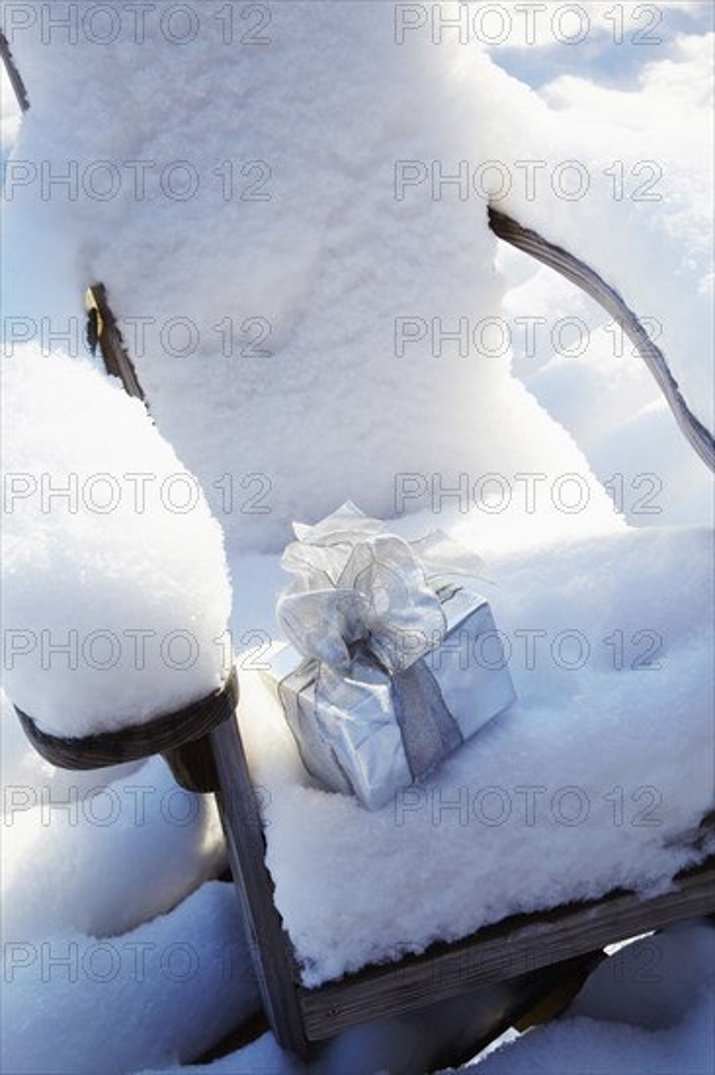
Prompt: From end to end, how long is the silver gift box? (in mm) Return JSON.
Response: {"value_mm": 151}

Prompt: Not the length, the width: how wide is the wrapped present? (in mm) Return JSON.
Response: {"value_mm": 156}

Prompt: Q: distance between the wrapped present at (381, 655) and the silver gift box at (395, 704)? (in mm) Return JSON.
Response: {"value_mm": 40}

